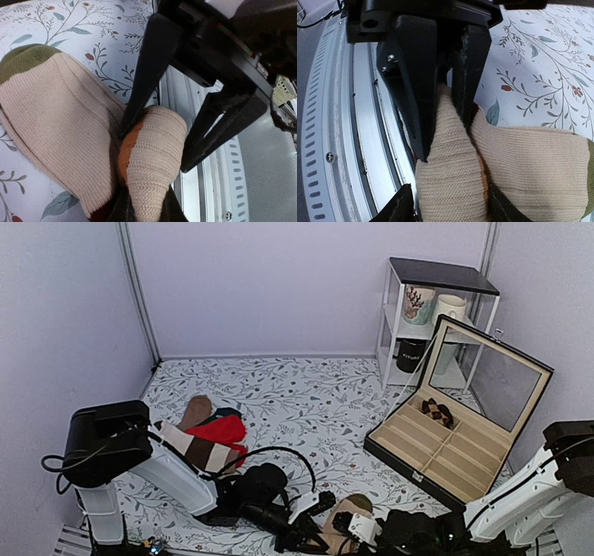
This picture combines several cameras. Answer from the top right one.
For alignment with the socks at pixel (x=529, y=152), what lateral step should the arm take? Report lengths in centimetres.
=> 6.1 cm right.
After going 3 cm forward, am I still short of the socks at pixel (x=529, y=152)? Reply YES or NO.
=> NO.
